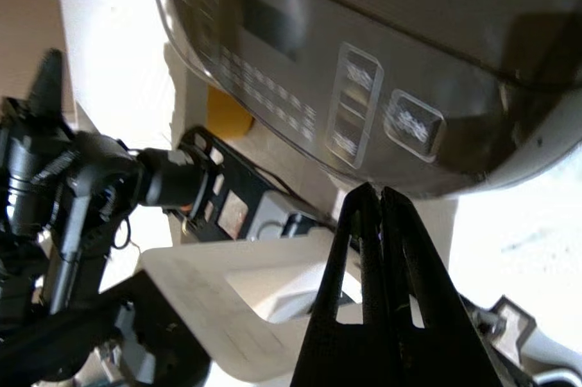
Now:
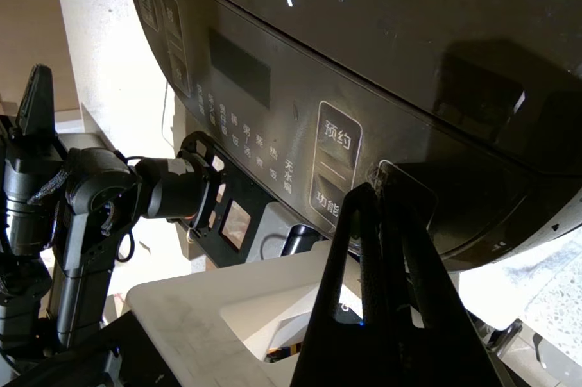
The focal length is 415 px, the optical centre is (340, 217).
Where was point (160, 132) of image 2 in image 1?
[157, 130]
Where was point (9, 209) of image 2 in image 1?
[13, 187]
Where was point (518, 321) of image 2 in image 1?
[503, 298]
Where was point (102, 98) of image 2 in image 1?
[97, 99]
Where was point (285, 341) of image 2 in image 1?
[285, 317]
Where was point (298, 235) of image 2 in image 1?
[295, 222]
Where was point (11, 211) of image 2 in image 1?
[14, 189]
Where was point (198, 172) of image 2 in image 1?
[197, 163]
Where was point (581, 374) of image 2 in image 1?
[562, 347]
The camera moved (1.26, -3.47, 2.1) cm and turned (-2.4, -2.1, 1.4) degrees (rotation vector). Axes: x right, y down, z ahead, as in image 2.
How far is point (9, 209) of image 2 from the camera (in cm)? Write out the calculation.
Match in image 1: (13, 187)
Lens distortion: small
Corrected for the turn = (13, 187) rotated by (2.4, 2.1, -1.4) degrees = (35, 178)
Disparity in y = 178 − 209 = -31 px
Pixels from centre = 178 − 217 = -39 px
Depth = (focal length × move down − pixels from centre × move ahead) ÷ disparity = (415 × (-3.47) − (-39) × 2.1) ÷ (-31) = (-1440.05 − (-81.9)) ÷ (-31) = -1358.15 ÷ (-31) = 43.8 cm
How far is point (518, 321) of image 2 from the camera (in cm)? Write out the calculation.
Match in image 1: (503, 298)
Lens distortion: small
Corrected for the turn = (503, 298) rotated by (2.4, 2.1, -1.4) degrees = (521, 277)
Disparity in y = 277 − 321 = -44 px
Pixels from centre = 277 − 217 = 60 px
Depth = (focal length × move down − pixels from centre × move ahead) ÷ disparity = (415 × (-3.47) − 60 × 2.1) ÷ (-44) = (-1440.05 − 126) ÷ (-44) = -1566.05 ÷ (-44) = 35.6 cm
